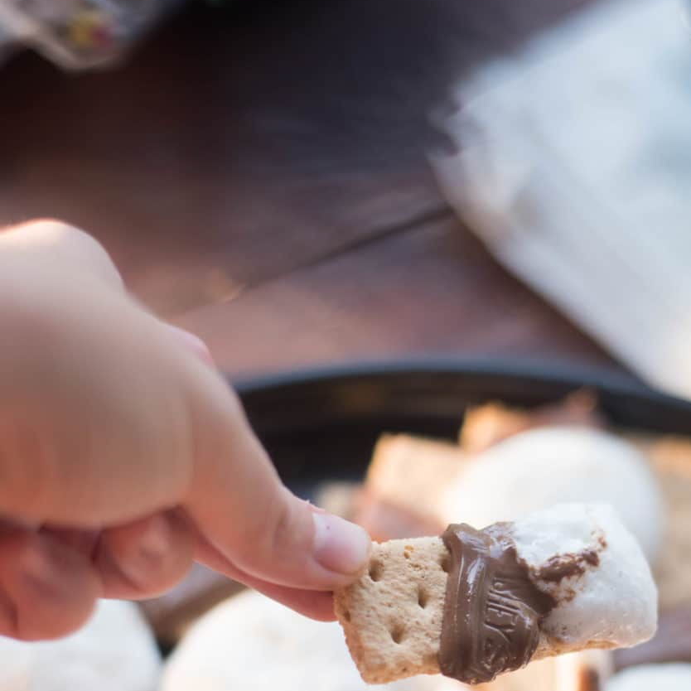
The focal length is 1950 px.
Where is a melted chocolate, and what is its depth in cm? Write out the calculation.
Pixel: (489, 606)
Endpoints: (487, 529), (489, 681)
Size in pixels = sqrt((489 - 487)^2 + (681 - 529)^2) = 152 px
True size ≈ 2.1 cm
Distance = focal length * true size / size in pixels = 1950 * 2.1 / 152 = 26.9 cm
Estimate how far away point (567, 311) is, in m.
0.441
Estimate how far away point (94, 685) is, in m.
0.334
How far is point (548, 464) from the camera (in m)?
0.358
